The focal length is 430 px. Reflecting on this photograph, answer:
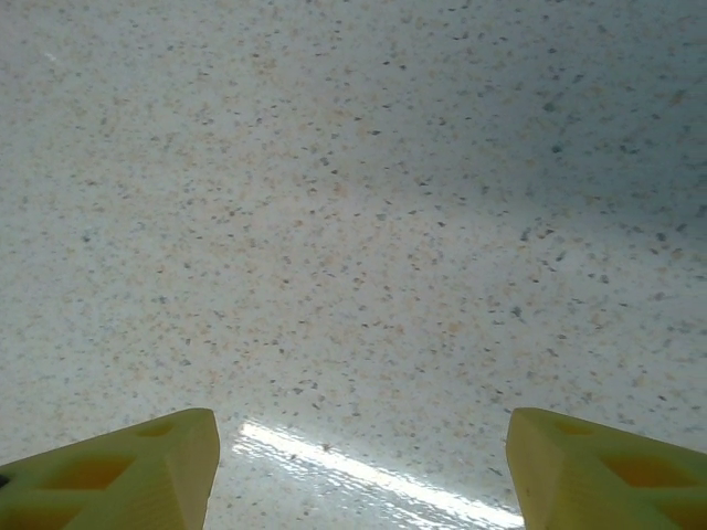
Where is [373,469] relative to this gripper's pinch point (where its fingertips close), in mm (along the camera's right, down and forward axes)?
(7, 58, 106)

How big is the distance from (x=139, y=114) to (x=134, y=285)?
0.329 ft

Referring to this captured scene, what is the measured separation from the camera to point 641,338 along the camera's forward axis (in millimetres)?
162

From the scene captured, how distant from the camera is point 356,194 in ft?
0.667

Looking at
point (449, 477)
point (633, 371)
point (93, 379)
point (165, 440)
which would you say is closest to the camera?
point (165, 440)

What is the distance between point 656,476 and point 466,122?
0.151 metres

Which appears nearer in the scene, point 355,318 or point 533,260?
point 533,260

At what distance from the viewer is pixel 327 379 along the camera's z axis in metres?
0.206

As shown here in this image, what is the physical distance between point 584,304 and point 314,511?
0.513ft

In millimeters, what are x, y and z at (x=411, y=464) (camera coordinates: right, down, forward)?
(25, 87, 192)

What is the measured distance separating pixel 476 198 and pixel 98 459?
0.523ft

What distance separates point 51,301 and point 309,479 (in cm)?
20.3

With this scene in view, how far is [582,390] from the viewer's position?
0.169m

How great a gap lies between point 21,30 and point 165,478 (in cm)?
35.1

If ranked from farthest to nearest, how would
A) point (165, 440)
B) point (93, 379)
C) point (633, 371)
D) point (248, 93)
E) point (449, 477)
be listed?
point (93, 379), point (248, 93), point (449, 477), point (633, 371), point (165, 440)

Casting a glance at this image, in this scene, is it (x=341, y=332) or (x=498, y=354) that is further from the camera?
(x=341, y=332)

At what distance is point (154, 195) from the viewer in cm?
24.7

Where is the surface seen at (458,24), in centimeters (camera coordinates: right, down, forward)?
(4.5, -10.6, 18.6)

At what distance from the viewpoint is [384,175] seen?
198 millimetres

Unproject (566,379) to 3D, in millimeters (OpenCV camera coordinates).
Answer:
(84, 44, 171)

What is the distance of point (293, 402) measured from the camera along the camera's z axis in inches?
8.36

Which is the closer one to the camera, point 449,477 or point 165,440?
point 165,440

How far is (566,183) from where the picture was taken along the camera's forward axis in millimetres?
171

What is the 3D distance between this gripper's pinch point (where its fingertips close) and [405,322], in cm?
10.4

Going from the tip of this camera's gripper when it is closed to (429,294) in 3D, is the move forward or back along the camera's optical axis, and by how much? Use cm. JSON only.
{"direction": "forward", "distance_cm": 9.7}

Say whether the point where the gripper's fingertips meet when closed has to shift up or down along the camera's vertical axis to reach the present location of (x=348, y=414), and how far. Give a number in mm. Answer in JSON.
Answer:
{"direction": "down", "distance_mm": 34}

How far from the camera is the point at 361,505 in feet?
0.657
